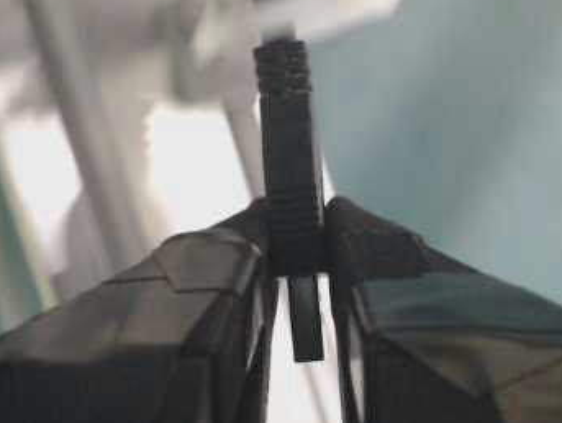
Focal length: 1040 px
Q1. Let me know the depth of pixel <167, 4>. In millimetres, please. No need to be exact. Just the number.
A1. 173

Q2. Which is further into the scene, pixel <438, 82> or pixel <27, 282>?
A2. pixel <438, 82>

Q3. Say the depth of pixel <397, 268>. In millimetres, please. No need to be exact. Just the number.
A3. 109

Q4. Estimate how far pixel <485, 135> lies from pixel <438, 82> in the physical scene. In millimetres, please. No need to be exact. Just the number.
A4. 19

